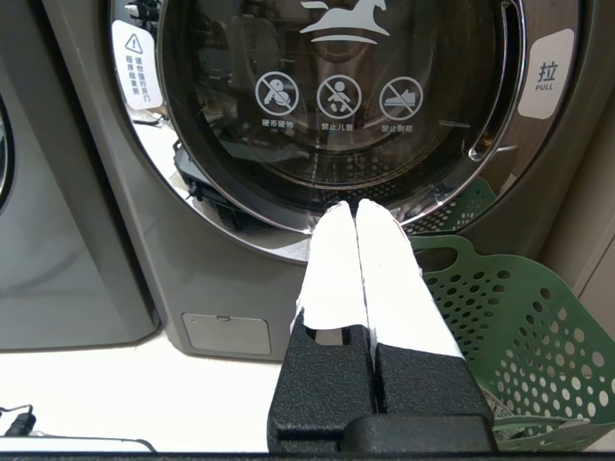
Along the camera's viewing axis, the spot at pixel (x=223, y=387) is 809mm out.
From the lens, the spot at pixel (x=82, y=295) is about 774mm away.
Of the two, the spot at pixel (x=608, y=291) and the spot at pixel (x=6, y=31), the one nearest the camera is the spot at pixel (x=6, y=31).
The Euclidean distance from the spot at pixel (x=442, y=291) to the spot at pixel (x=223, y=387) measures 457mm.
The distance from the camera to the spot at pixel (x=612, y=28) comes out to 444mm.
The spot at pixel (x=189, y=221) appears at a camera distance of 625mm.
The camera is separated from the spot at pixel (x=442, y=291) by 667mm.
